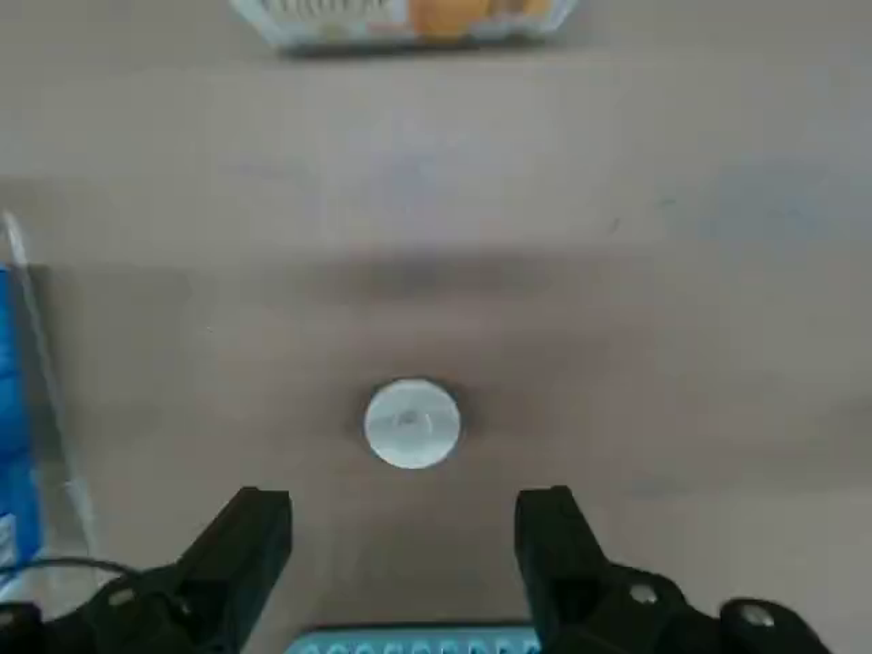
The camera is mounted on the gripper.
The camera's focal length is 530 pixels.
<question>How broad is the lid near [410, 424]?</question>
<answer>Around 0.063 meters.</answer>
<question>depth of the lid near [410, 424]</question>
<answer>Around 0.344 meters.</answer>
